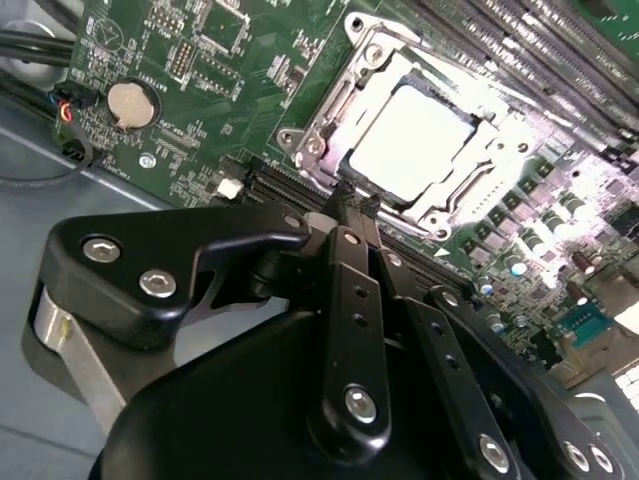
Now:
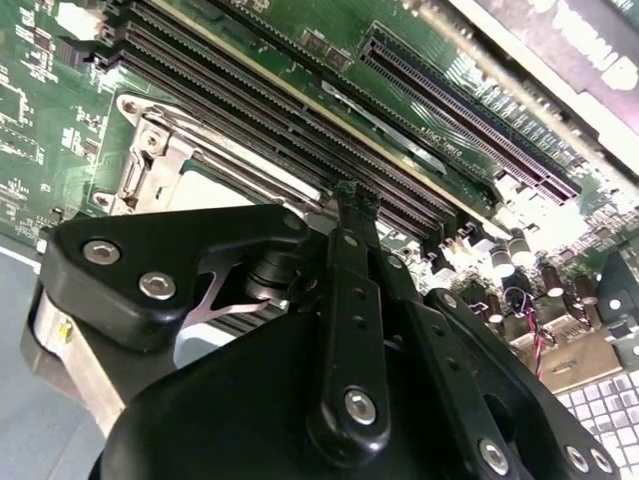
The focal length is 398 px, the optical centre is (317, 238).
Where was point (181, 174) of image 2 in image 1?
[393, 93]
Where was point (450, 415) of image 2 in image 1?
on the gripper
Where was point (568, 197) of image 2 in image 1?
out of view
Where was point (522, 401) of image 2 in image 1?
on the gripper
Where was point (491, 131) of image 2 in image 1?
out of view
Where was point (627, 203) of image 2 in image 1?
out of view
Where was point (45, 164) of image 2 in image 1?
[238, 100]
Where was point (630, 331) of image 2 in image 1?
out of view
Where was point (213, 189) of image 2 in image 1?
[421, 107]
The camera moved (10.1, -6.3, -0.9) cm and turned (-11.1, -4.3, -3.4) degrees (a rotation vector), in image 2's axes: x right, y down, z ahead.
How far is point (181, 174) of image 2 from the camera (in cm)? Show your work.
In image 1: (393, 93)
Lens distortion: small
Without the rotation = (393, 93) rotated by (11.1, 4.3, 3.4) degrees = (446, 0)
Shift in x = 446 - 181 = 265 px
Pixels from centre = 446 - 317 = 129 px
Depth = (focal length · move right - pixels from centre · move ahead) / shift = (398 · 10.1 - 129 · (-0.9)) / 265 = (4019.8 - (-116.1)) / 265 = 4135.9 / 265 = 15.6 cm
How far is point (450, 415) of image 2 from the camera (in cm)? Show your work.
In image 1: it moves with the camera, so can't triangulate
Depth by eye ≈ 6.8 cm
